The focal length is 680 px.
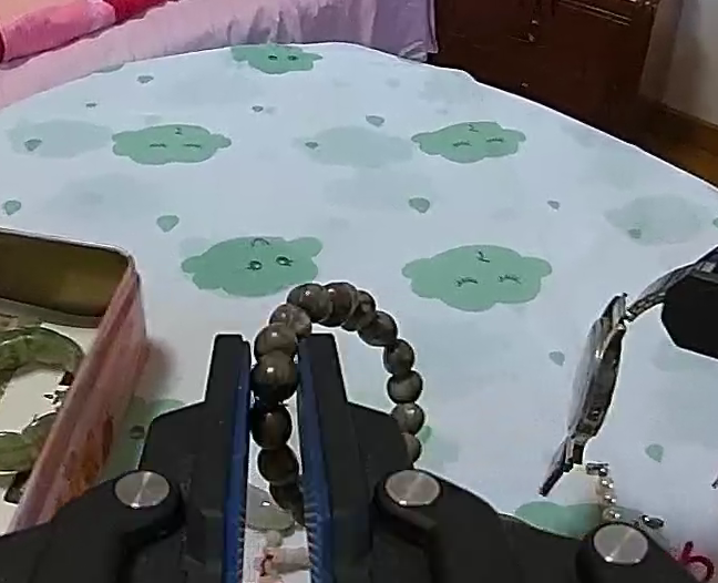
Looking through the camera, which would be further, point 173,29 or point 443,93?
point 173,29

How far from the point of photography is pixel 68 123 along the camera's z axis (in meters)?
0.397

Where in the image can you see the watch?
(597, 391)

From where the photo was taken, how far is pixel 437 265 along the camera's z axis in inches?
12.97

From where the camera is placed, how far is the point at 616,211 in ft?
1.197

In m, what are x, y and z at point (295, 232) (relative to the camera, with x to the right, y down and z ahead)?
(-0.032, -0.030, 0.341)

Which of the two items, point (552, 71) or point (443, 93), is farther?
point (552, 71)

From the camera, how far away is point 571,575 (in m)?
0.075

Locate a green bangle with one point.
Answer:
(3,400)

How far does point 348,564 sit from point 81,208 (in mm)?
312

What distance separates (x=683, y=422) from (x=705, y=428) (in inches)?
0.41

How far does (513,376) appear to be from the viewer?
280mm

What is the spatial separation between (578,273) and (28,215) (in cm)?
28.7

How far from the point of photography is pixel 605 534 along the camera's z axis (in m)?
0.076

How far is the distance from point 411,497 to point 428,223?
278mm

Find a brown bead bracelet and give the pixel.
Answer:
(376, 328)

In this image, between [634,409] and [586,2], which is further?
[586,2]

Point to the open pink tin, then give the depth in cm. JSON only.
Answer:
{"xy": [82, 412], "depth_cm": 20.5}

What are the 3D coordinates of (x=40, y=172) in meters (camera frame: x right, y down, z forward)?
(-0.184, -0.066, 0.360)

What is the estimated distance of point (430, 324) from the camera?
301 millimetres

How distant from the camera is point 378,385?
10.76 inches
